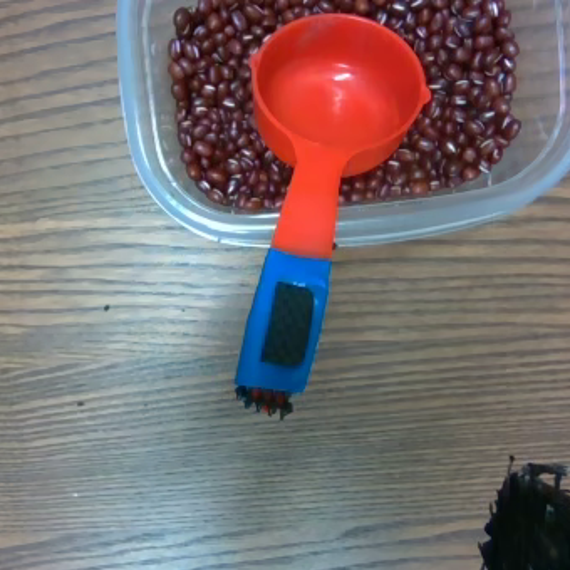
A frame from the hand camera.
Operator: depth of the orange scoop
A rough figure will do.
Robot: 225mm
Operator: What width must the gripper clear to close on the blue handle? A rough figure will do.
Robot: 23mm
Operator: Determine the length of the blue handle. A rough figure will do.
Robot: 43mm
Operator: how far away is the blue handle from the camera in this shot
A rough figure will do.
Robot: 177mm
